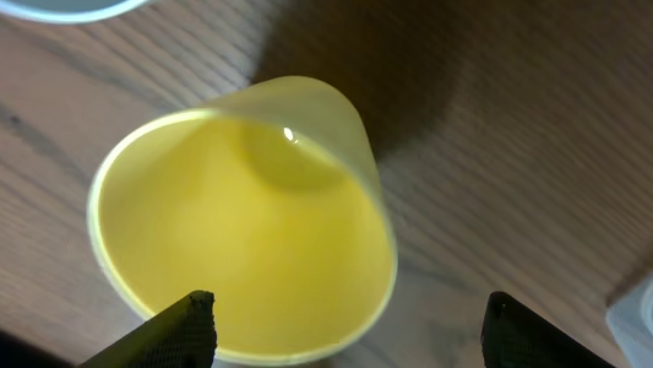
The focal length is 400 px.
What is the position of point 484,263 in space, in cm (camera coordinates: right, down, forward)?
(7.7, 3.9, 19.2)

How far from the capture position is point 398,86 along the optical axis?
159 mm

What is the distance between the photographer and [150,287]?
0.119 meters

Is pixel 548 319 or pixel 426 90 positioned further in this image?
pixel 548 319

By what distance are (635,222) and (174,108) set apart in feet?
0.695

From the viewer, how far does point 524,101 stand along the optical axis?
0.156 metres

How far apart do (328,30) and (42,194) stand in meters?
0.165

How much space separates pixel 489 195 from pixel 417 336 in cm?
9.2

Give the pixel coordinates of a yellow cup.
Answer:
(243,239)

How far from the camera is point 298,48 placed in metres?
0.157

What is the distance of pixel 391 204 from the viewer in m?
0.183

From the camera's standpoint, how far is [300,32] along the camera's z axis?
0.155 metres

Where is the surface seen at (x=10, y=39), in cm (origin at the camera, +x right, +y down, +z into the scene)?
(-13.3, -6.1, 17.0)

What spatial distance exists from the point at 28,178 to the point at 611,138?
26.9 cm

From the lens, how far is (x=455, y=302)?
0.671ft

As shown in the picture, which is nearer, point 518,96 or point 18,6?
point 18,6

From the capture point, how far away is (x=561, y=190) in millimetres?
171

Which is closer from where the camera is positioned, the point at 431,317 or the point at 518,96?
the point at 518,96
